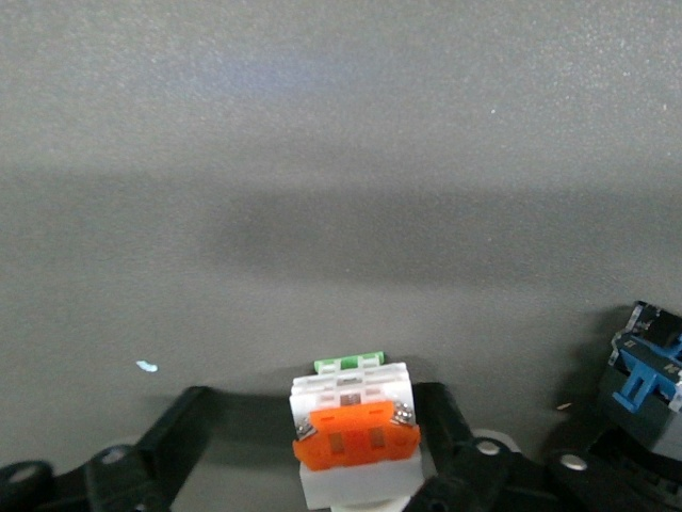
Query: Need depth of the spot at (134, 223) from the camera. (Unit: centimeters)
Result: 12.5 centimeters
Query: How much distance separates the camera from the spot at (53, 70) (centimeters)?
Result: 11.3 centimeters
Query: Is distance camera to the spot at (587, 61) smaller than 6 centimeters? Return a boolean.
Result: false
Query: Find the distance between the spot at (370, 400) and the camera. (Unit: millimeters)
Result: 118 millimeters
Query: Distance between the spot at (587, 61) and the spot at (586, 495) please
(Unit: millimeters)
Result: 109 millimeters
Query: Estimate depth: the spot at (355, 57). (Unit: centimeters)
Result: 11.3 centimeters
